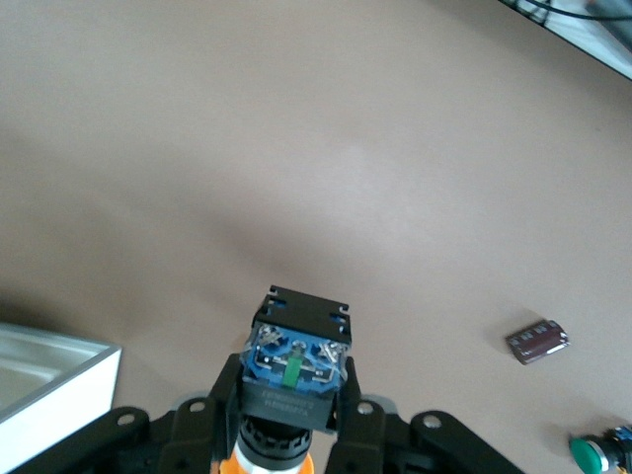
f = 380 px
I'd like to know which is nearer the camera: pixel column 247, row 216 or the yellow button @ column 293, row 369. -> The closer one is the yellow button @ column 293, row 369.
What depth does the camera see pixel column 501, row 408 at? (in millimeters) Roughly is fine. -> That's 428mm.
Need to know if pixel column 52, row 55 is further from the camera than pixel column 223, row 445. (Y/N) -> Y.
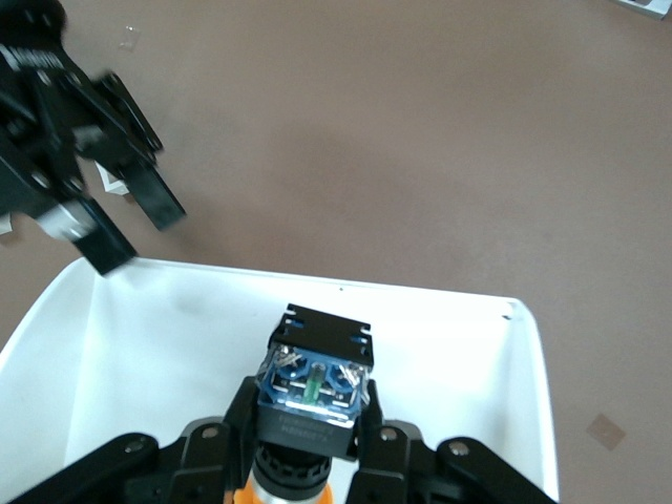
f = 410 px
I'd like to know which is nearer the camera: pixel column 491, row 240 or the drawer floor @ column 169, row 358. -> The closer one is the drawer floor @ column 169, row 358.
What depth does the camera see pixel column 107, row 342 at? (in millimeters) Roughly is fine. -> That's 250mm.
Need to know if pixel column 221, row 333 is further from the camera than pixel column 601, row 155. (Y/N) -> N.
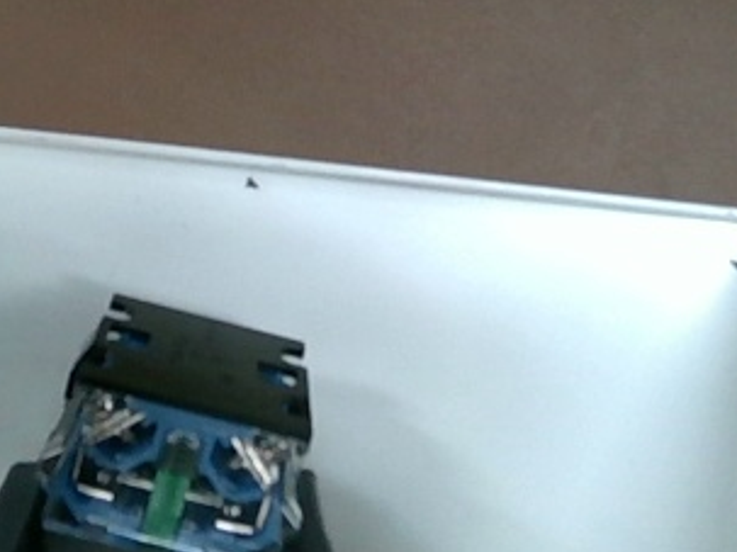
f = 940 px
I'd like to know which is nearer the camera: the contact block @ column 169, row 492 or pixel column 704, row 122. -> The closer one is the contact block @ column 169, row 492.
What depth does the camera see pixel column 125, row 531 at? (in millimeters) Roughly is fine. -> That's 132mm.
Need to know if pixel column 514, row 507 is further from the camera than pixel column 324, row 151. (Y/N) -> N.
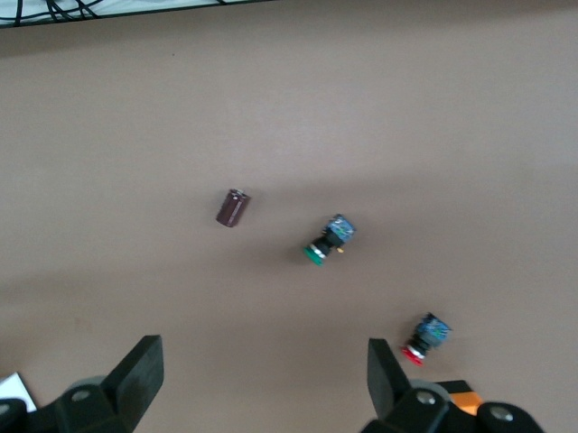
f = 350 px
I'd like to know which is nearer the camera: pixel column 219, row 24 or pixel column 361, row 382. -> The closer one is pixel column 219, row 24.
What depth does the camera see the matte brown table @ column 361, row 109 at? (in millimeters) Roughly is fine. -> That's 505mm.
